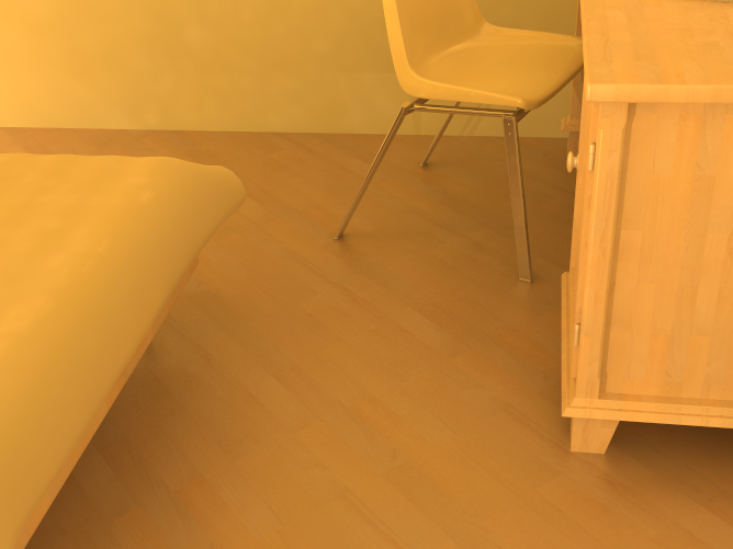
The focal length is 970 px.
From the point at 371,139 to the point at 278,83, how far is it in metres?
0.35

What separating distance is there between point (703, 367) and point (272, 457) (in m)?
0.80

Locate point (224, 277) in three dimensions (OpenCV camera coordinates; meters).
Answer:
(-0.35, 0.01, 2.41)

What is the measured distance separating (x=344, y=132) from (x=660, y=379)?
1694 mm

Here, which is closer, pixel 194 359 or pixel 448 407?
pixel 448 407

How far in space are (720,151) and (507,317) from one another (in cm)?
80

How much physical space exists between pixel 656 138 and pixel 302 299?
104cm

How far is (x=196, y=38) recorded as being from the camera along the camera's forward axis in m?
3.09

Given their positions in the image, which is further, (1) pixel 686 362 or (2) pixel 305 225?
(2) pixel 305 225

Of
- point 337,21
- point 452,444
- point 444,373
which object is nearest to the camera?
point 452,444

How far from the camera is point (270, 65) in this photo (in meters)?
3.09

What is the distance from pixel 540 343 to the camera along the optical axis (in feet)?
6.92

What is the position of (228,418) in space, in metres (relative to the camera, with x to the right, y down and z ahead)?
(-0.28, 0.29, 1.94)

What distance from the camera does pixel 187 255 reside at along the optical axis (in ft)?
6.23

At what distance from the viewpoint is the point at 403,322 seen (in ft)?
7.23

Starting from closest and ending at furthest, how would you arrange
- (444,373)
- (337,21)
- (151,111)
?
(444,373) → (337,21) → (151,111)

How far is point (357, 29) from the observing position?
2986 millimetres

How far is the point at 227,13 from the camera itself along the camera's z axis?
3027 millimetres

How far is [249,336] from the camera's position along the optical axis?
2183 mm

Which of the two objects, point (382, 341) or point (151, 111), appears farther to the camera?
point (151, 111)

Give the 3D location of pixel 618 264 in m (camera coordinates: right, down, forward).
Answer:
(0.42, -0.02, 1.61)

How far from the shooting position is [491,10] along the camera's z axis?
2891 mm

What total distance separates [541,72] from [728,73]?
930mm
